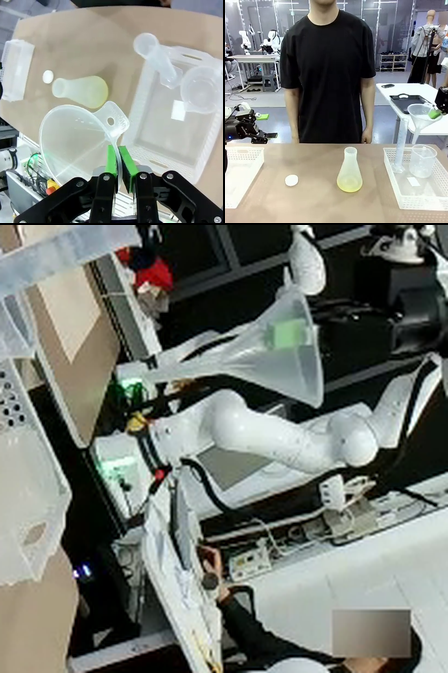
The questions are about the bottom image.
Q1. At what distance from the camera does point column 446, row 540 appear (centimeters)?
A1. 470.8 centimeters

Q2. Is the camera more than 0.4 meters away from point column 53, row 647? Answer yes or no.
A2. yes

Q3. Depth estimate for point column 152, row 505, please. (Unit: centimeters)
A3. 214.1 centimeters

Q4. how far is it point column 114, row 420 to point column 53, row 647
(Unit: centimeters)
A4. 155.2 centimeters

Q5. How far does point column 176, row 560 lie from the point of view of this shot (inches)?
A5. 91.2 inches

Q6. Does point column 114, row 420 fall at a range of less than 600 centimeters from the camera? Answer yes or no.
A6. yes

